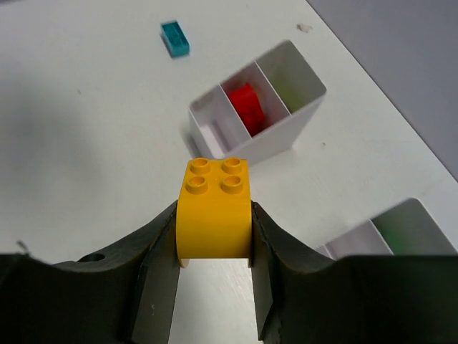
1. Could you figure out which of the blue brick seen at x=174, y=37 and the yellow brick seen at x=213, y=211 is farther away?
the blue brick
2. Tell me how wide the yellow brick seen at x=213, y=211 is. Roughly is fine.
32 mm
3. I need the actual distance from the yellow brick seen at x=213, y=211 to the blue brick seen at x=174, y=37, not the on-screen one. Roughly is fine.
466 mm
